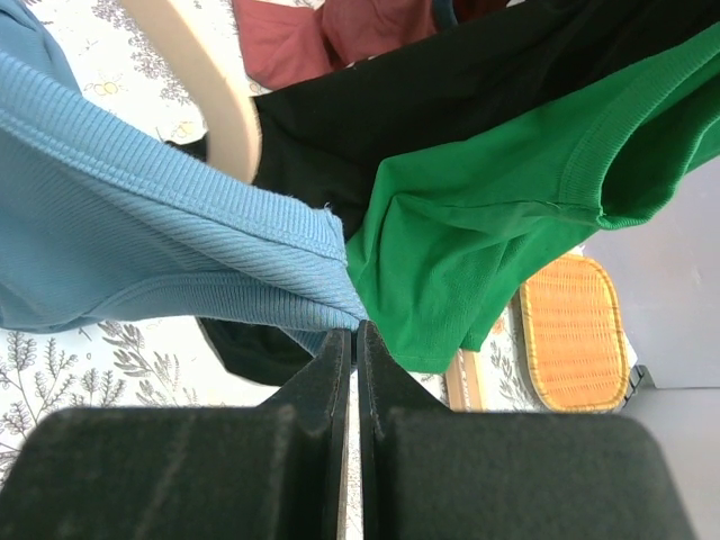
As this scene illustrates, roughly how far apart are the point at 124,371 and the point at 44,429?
0.307 m

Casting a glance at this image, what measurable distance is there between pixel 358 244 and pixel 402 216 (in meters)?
0.049

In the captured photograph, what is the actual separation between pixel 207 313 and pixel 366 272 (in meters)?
0.242

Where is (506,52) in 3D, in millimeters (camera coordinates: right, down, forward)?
(89, -136, 267)

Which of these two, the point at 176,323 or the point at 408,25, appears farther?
the point at 408,25

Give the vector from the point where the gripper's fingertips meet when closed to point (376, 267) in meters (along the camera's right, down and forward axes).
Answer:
(0.016, -0.026, 0.247)

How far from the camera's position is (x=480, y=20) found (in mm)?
274

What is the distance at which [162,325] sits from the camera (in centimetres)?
32.2

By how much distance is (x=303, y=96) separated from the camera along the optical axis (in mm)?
383

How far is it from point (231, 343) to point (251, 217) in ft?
0.756

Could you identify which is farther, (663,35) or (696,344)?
(696,344)

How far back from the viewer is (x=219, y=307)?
14.7 centimetres

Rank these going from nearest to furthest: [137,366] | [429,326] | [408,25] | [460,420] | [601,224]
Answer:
[460,420]
[601,224]
[137,366]
[408,25]
[429,326]

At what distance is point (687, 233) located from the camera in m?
0.556

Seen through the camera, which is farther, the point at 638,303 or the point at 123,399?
the point at 638,303

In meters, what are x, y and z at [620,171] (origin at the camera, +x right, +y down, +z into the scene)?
(0.146, -0.058, 0.246)

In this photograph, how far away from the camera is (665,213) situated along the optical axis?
56.3cm

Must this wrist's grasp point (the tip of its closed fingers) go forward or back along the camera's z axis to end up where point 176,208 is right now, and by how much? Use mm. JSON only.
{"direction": "back", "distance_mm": 34}

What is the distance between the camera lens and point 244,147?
151mm

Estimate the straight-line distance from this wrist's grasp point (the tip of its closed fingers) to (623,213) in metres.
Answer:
0.190

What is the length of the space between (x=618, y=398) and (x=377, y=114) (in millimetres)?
482

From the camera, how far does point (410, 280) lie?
16.21 inches

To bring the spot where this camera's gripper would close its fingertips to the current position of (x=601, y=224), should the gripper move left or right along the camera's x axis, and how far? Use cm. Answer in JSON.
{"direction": "right", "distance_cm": 13.6}

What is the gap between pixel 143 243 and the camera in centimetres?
13.8

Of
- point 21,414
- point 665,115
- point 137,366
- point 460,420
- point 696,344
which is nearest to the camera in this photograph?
point 460,420

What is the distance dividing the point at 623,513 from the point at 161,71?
0.423m

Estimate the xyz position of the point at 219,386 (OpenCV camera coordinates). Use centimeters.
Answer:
(-10.7, 8.4, 33.4)
